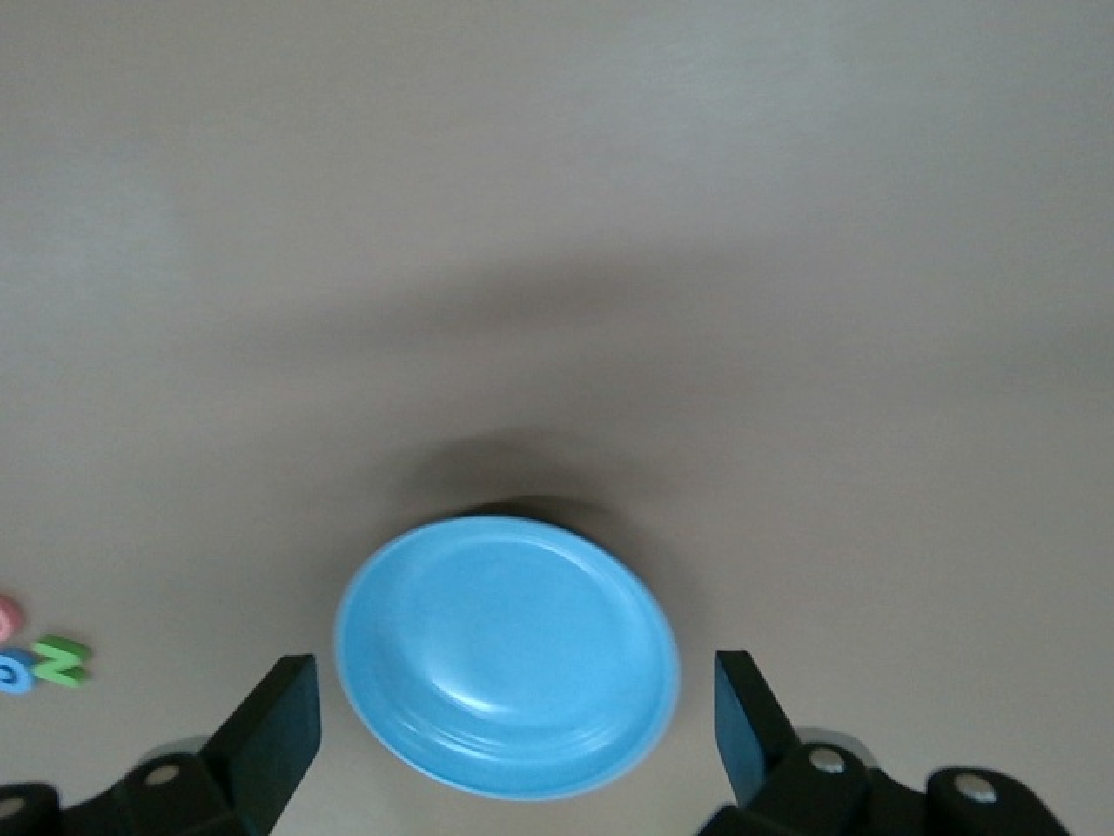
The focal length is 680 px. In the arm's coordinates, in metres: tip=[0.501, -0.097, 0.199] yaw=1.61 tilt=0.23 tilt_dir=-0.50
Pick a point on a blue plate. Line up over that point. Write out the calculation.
Blue plate: at (509, 657)
Going straight down, the gripper lands at: (582, 415)
Error right in the image ≈ -0.044 m
Error up in the image ≈ -0.152 m
Image right, in the arm's axes = (cos(yaw), sin(yaw)) = (cos(1.61), sin(1.61)) = (-0.039, 0.999)
Image up, in the arm's axes = (-sin(yaw), cos(yaw)) = (-0.999, -0.039)
Move = error right × image right + error up × image up = -0.044 × (-0.039, 0.999) + (-0.152) × (-0.999, -0.039) = (0.154, -0.038) m
Target = tip + move = (0.501, -0.097) + (0.154, -0.038) = (0.655, -0.135) m
Length of the move = √(0.154² + (-0.038)²) = 0.159 m
Lined up before moving (within 0.02 m)? 0.159 ≥ 0.02, so no
